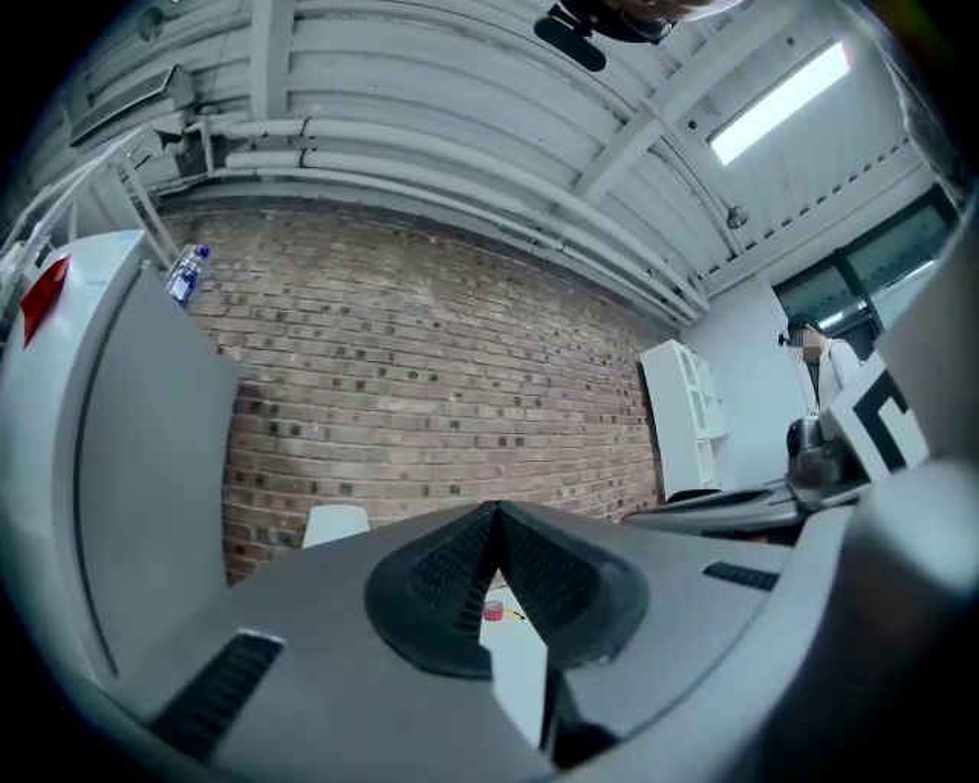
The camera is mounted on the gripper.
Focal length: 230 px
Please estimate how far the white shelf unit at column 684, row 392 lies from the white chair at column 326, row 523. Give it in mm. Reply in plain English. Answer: Straight line: 1740 mm.
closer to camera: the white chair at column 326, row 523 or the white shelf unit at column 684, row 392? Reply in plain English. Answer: The white chair is the nearer one.
